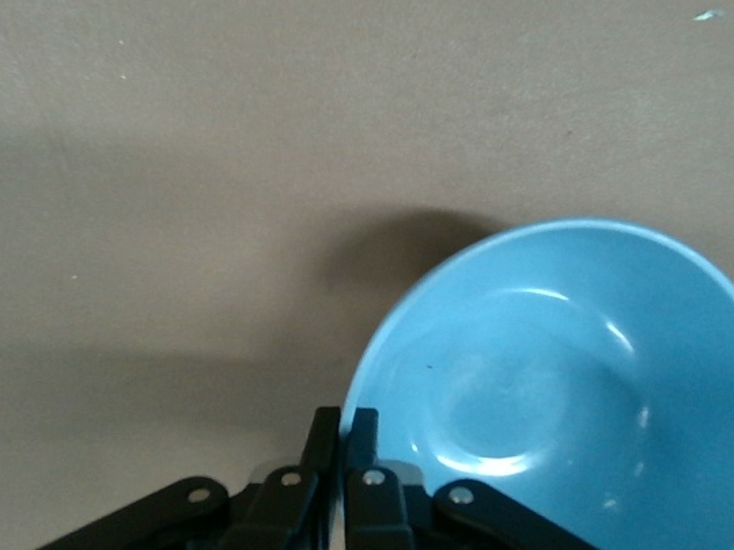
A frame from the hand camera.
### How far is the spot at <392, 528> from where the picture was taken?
Looks like 95 mm.

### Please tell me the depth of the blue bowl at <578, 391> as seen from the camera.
Depth: 188 mm.

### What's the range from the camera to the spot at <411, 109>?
Roughly 176 mm.

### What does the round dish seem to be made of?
It looks like glossy plastic or glazed ceramic.

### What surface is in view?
A plain, greyish-beige flat surface

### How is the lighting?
The light is fairly dim and uneven, with soft shadows and a few bright reflections.

